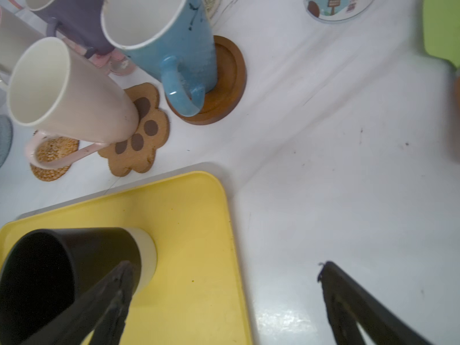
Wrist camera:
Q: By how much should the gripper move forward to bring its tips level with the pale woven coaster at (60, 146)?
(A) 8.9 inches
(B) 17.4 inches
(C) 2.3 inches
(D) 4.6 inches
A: (A) 8.9 inches
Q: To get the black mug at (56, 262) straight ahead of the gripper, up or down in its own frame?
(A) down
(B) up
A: (A) down
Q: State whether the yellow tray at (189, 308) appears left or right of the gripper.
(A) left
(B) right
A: (A) left
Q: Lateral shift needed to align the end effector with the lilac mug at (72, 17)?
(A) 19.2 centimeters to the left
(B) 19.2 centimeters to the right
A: (A) 19.2 centimeters to the left
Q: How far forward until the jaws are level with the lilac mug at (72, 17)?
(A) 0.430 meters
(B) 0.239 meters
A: (B) 0.239 meters
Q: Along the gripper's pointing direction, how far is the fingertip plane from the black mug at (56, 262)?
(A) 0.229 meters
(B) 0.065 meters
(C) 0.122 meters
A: (B) 0.065 meters
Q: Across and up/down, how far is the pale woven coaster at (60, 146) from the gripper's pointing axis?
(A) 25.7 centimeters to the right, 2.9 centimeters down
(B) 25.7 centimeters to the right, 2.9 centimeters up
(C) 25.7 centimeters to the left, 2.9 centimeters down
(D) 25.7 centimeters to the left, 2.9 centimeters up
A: (C) 25.7 centimeters to the left, 2.9 centimeters down
